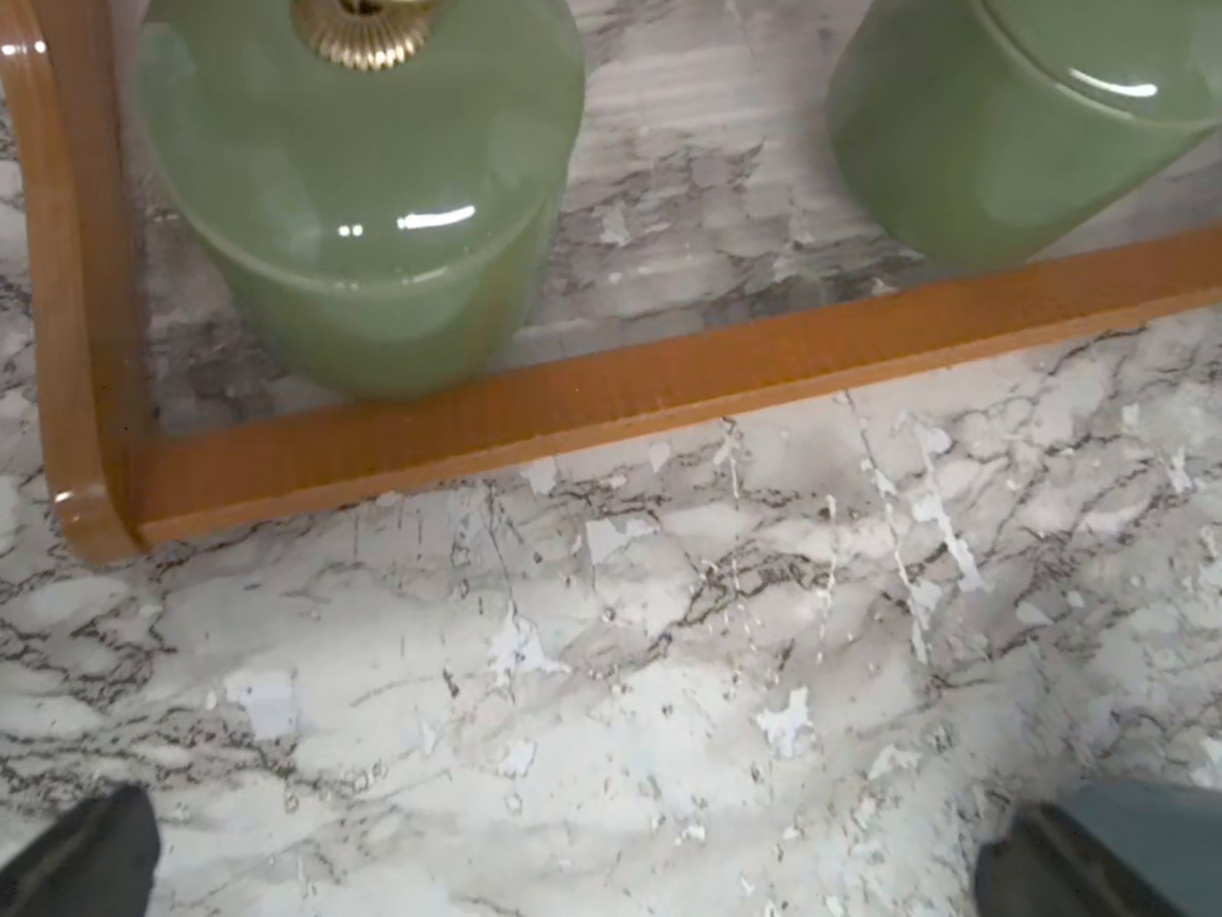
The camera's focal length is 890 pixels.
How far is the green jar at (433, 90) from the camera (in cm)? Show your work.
Physical size ≈ 7.1 cm
Edges: (200, 239), (566, 7)
Size in the image = √((566 - 200)² + (239 - 7)²) = 433 px
Distance = focal length × physical size / size in the image = 890 × 7.1 / 433 = 14.6 cm
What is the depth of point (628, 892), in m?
0.20
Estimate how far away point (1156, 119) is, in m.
0.17
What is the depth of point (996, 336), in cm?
22.8
